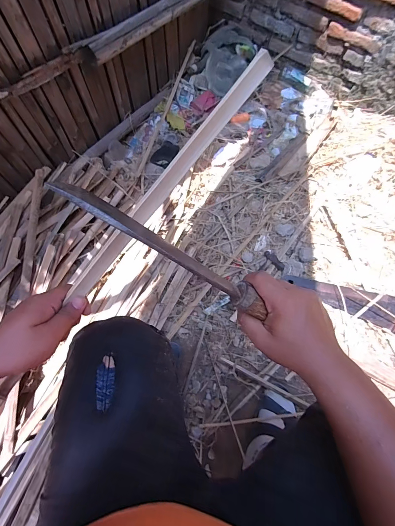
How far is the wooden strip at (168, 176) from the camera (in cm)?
31.8
